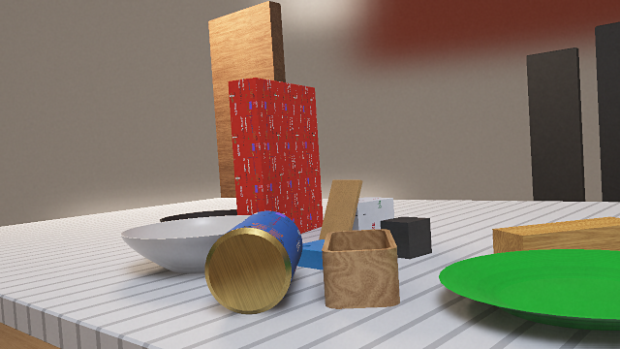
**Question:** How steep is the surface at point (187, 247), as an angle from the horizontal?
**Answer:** 51 degrees

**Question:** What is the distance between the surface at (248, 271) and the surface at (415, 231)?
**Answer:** 23.7cm

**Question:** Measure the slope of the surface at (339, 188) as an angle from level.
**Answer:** 68 degrees

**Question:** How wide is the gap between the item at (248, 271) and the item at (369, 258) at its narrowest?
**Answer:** 2.3cm

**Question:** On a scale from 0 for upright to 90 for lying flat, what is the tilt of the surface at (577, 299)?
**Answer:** 90 degrees

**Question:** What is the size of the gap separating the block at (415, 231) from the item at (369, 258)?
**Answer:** 7.2cm

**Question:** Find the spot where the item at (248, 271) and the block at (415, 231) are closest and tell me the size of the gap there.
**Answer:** 11.8cm

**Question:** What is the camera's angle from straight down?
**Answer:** 88 degrees

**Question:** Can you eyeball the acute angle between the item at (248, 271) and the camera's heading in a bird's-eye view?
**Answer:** 4 degrees

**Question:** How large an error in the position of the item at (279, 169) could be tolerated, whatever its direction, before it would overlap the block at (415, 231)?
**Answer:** 17.9cm

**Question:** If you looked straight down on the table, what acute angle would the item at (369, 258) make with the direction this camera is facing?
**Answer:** 5 degrees

